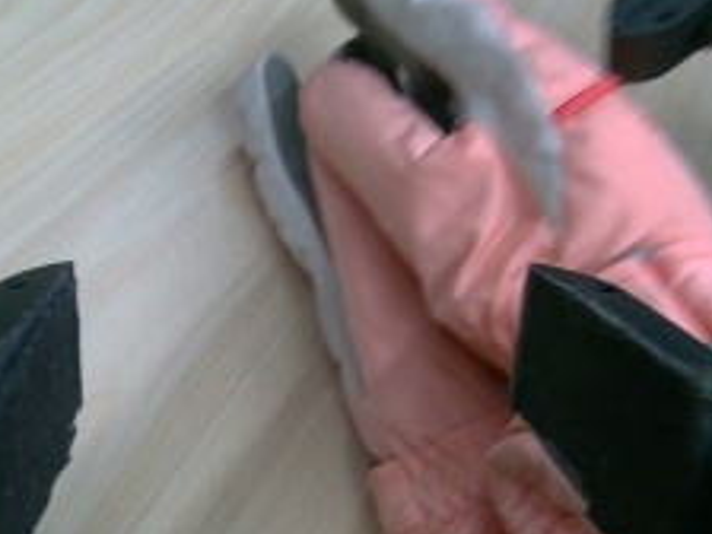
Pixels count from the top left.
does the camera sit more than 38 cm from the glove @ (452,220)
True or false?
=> false
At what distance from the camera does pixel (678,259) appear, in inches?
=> 5.3 in or so.
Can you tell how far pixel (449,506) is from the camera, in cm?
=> I'd estimate 17.9 cm.
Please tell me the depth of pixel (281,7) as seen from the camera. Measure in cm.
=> Pixel (281,7) sits about 30.4 cm away.
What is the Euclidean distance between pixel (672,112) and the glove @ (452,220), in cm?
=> Just about 23.9 cm.
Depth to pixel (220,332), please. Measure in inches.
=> I'd say 8.4 in.
